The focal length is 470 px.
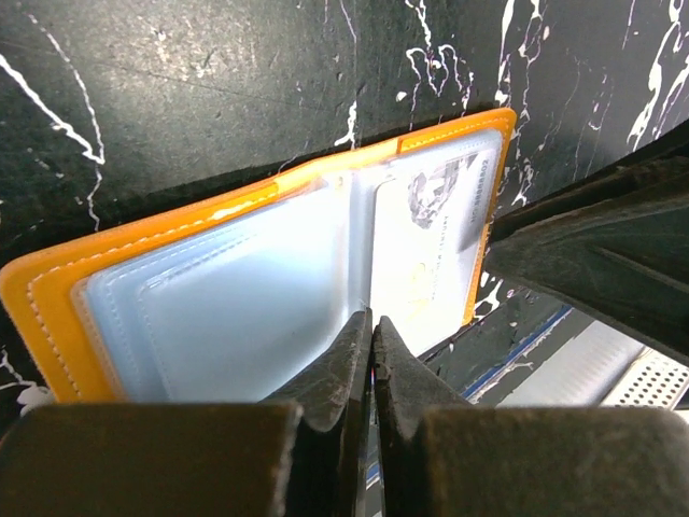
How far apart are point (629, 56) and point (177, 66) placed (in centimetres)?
21.5

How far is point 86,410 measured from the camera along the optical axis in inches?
1.37

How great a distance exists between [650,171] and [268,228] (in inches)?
4.89

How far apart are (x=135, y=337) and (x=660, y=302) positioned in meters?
0.16

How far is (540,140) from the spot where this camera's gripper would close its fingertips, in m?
0.12

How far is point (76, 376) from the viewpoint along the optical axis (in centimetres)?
10.5

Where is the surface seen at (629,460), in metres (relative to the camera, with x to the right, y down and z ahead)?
(0.019, 0.014, 0.030)

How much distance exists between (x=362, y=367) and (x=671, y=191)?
0.342 ft

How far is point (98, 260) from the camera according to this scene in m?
0.10

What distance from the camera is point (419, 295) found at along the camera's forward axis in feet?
0.59

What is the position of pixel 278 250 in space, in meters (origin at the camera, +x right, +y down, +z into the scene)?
(-0.017, -0.002, 0.125)

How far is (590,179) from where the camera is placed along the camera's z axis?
159 millimetres

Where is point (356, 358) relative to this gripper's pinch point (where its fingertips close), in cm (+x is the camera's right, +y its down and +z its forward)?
(-0.6, 0.2, -4.9)

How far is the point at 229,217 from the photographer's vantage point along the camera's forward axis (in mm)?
114

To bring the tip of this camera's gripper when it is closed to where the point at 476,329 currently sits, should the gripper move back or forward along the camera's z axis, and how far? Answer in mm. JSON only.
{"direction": "forward", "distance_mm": 108}

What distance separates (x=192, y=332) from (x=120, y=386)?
20mm

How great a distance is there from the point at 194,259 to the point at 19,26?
53mm

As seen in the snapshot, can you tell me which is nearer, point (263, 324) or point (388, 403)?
point (388, 403)

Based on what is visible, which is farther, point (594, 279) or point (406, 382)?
point (594, 279)

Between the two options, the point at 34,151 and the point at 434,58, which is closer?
the point at 34,151

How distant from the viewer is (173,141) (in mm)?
100

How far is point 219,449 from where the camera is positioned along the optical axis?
1.27 inches

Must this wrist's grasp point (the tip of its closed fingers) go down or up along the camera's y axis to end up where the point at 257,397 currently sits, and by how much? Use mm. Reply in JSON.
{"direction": "down", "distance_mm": 24}

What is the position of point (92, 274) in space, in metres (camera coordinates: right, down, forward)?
(-0.051, 0.003, 0.098)

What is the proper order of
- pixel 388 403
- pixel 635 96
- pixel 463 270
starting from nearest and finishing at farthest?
pixel 388 403, pixel 463 270, pixel 635 96

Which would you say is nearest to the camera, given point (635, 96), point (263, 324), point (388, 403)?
point (388, 403)

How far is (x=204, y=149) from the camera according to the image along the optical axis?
10.5 cm
